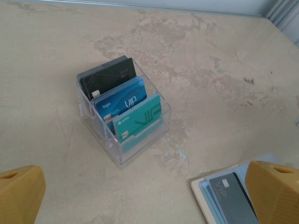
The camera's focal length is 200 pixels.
I need the distance from the fingertips to the credit cards at <125, 101>. No need to be exact.
=> That's about 0.20 meters.
